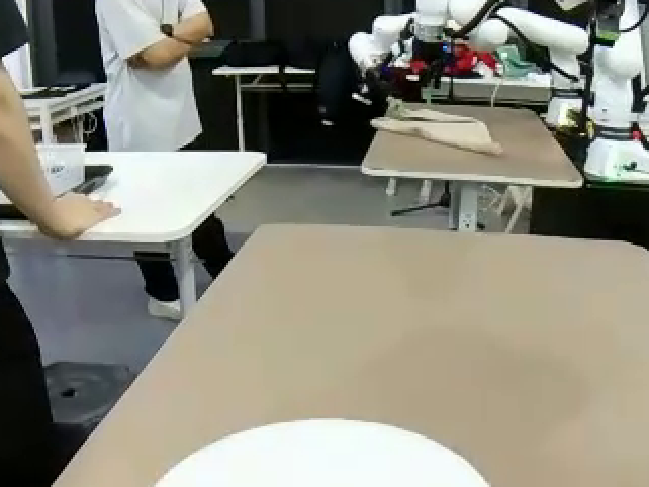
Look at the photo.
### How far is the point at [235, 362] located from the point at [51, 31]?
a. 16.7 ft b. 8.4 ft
a.

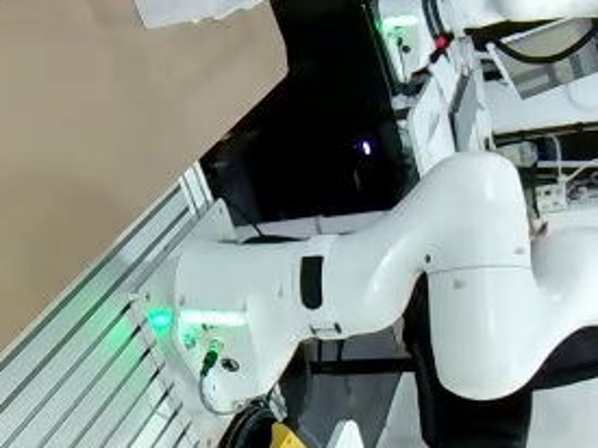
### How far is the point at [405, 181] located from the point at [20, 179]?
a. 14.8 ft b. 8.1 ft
b.

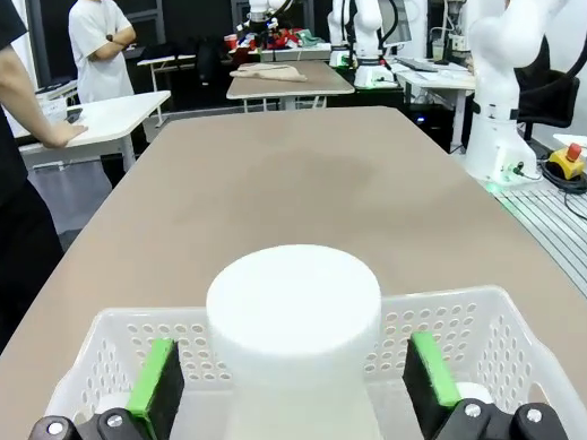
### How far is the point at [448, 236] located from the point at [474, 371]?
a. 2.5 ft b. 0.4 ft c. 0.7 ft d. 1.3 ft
c.

